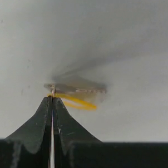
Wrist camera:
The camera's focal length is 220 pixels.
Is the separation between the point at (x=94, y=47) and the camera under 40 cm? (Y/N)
Y
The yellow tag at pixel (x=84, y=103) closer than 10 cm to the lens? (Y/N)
N
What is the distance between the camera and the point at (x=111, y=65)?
17.3 cm
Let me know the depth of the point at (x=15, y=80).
16.9 cm
